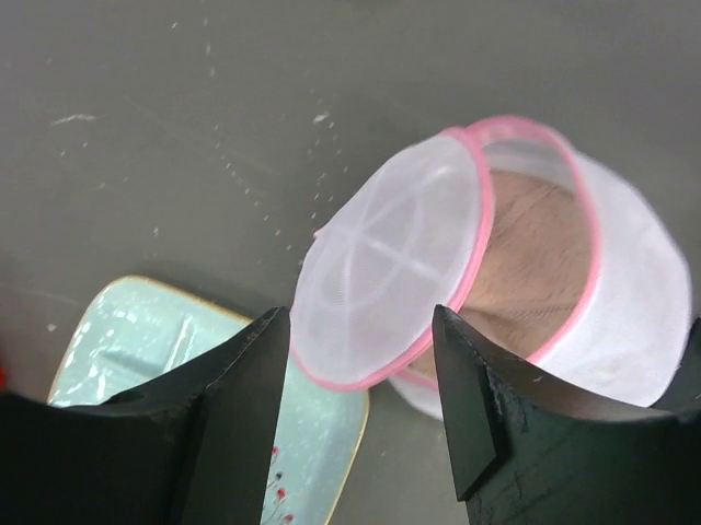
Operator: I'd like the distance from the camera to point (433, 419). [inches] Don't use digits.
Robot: Twelve inches.
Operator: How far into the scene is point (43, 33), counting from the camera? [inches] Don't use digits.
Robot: Fifteen inches.
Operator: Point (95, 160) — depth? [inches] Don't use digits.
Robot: Fourteen inches.
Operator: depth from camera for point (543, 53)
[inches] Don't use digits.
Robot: Thirteen inches.
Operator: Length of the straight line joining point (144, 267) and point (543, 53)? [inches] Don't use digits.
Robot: Fourteen inches.
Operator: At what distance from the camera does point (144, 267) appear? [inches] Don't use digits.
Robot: Thirteen inches.
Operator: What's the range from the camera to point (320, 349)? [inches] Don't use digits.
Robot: Nine inches.
